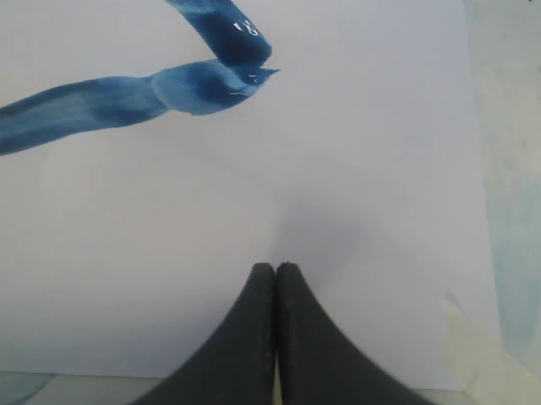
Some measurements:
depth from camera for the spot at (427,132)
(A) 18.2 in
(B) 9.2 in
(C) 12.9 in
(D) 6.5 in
(D)
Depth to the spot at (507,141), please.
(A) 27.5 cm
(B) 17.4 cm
(B)
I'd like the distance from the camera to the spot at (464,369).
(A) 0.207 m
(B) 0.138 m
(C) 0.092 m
(B)
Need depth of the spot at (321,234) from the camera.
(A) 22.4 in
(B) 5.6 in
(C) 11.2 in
(B)
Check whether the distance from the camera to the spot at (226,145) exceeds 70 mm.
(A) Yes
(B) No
(A)
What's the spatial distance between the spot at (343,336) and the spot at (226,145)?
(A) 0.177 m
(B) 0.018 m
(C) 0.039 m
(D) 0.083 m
(D)
